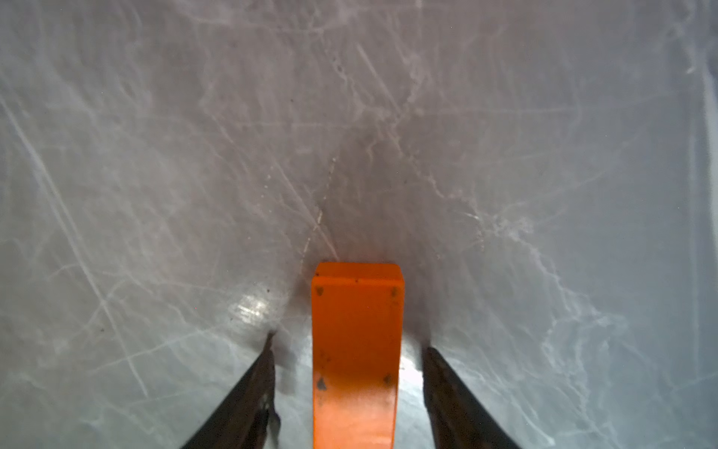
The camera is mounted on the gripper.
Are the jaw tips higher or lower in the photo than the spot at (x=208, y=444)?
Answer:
higher
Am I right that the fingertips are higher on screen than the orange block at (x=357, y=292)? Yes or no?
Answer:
no
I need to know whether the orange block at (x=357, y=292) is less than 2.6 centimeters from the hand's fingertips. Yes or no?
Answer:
no
